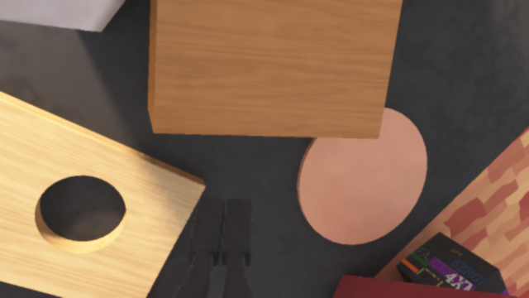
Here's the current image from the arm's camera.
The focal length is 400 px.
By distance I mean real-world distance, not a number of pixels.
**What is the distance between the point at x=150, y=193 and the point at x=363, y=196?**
150 mm.

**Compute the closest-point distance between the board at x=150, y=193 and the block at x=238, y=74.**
25 mm.

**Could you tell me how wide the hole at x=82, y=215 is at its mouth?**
47 mm.

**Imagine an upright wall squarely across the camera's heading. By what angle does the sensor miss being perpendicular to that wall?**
24 deg.

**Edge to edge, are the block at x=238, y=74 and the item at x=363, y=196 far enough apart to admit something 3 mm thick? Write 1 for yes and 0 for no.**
1

